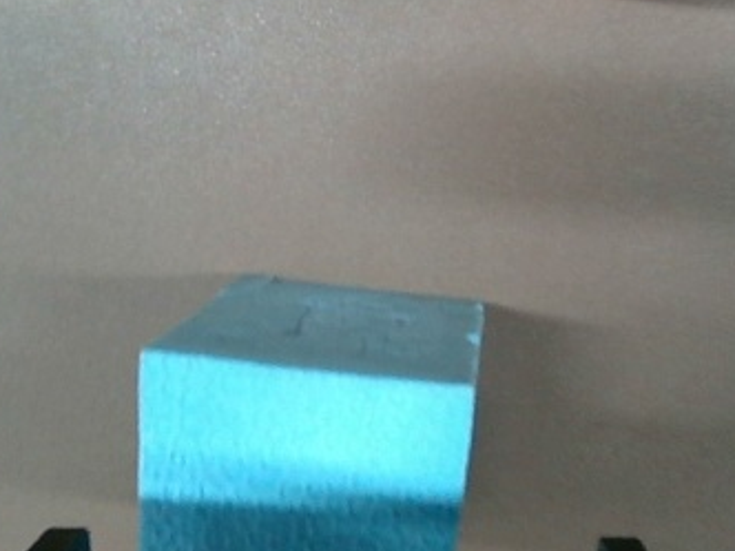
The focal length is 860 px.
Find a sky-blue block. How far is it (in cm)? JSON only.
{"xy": [306, 408], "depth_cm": 14.6}
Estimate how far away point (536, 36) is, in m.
0.19
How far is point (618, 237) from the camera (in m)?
0.20
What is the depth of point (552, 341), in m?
0.20
